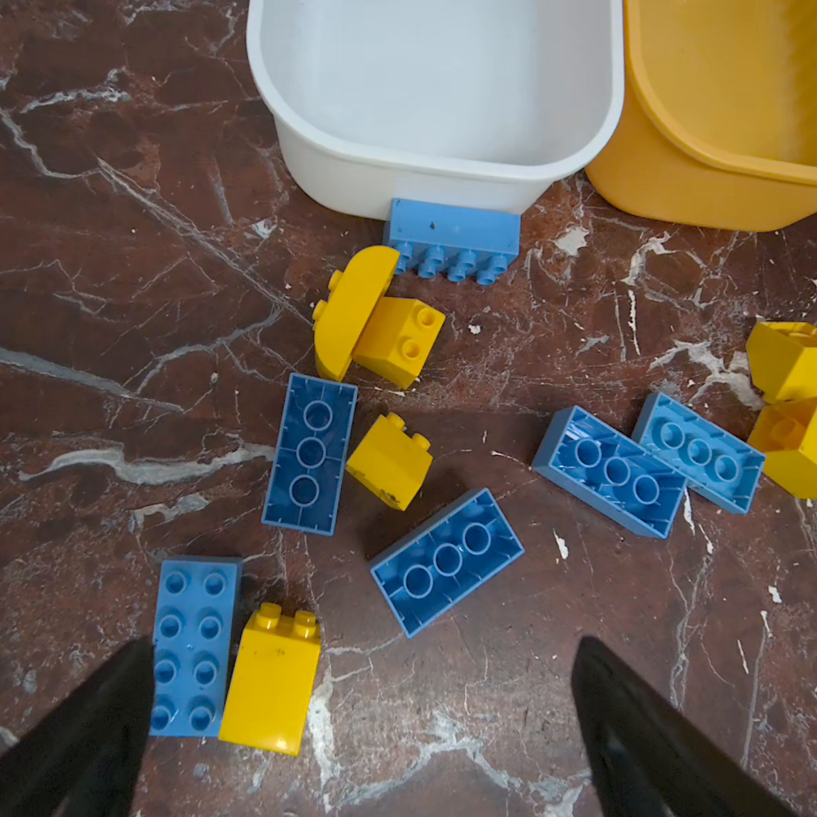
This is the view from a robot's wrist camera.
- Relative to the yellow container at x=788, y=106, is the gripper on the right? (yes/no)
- no
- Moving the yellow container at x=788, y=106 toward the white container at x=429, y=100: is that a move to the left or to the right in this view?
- left
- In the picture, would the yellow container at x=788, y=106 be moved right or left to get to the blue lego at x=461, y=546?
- left
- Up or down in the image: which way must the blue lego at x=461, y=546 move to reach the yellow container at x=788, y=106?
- up
